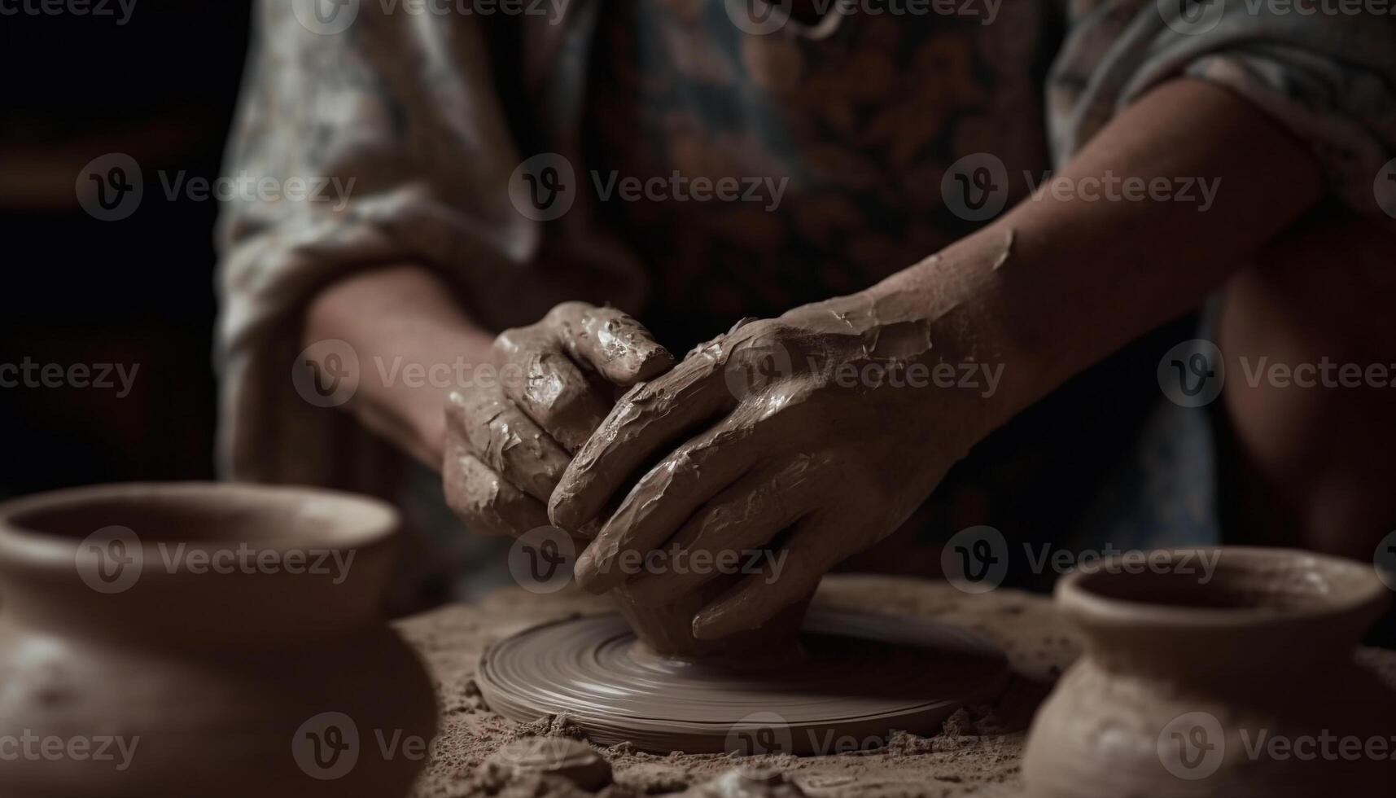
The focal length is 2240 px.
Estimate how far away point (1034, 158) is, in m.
1.271
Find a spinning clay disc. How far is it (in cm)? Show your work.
Location: (750, 694)
Edge pixels: (482, 689), (1005, 677)
Size in pixels = √((1005 − 482)² + (689 − 677)²) = 523 px
True size ≈ 23.2 cm
Depth = focal length × true size / size in pixels = 2240 × 23.2 / 523 = 99.4 cm
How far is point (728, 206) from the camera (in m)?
1.284
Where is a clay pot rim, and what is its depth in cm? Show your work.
Location: (1226, 616)
Edge pixels: (1056, 600), (1385, 589)
Size in pixels = √((1385 − 1056)² + (600 − 589)²) = 329 px
True size ≈ 11.4 cm
Depth = focal length × true size / size in pixels = 2240 × 11.4 / 329 = 77.6 cm
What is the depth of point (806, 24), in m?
1.234
